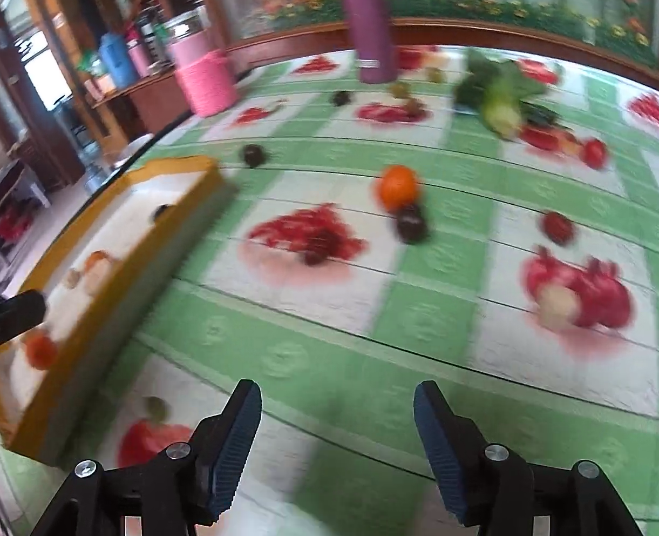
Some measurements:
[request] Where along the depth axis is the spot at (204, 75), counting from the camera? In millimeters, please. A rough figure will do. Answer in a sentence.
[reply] That's 424 mm.
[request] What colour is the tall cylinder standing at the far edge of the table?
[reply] The tall cylinder is purple.
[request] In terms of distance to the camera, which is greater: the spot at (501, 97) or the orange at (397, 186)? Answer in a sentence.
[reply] It's the spot at (501, 97).
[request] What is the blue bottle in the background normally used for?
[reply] Holding liquid.
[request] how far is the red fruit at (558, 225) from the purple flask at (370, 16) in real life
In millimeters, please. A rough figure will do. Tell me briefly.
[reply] Roughly 363 mm in a straight line.
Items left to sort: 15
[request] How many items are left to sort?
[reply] 15 items.
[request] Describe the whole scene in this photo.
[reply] A two-fingered black gripper is held over a table with a checked cloth printed with fruit pictures. Several small round items lie on the cloth, and a shallow box with a few more sits on the left. Bottles and other household things can be seen in the background.
